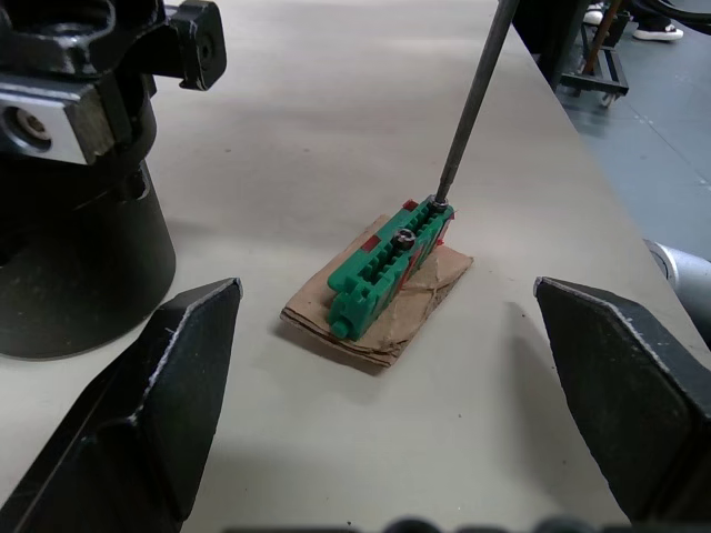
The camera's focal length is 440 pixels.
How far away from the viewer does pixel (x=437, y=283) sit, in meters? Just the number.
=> 0.110
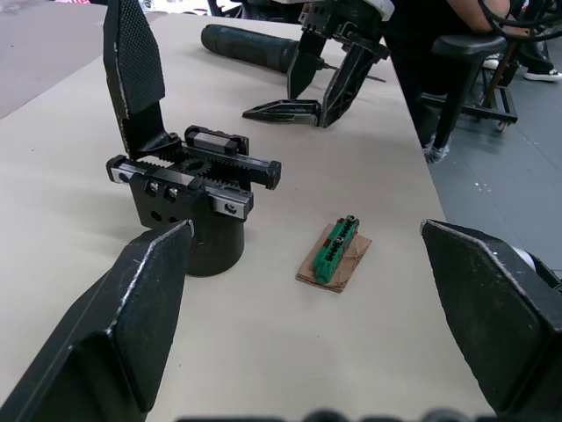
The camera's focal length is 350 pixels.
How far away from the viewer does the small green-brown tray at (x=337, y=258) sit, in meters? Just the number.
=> 0.198
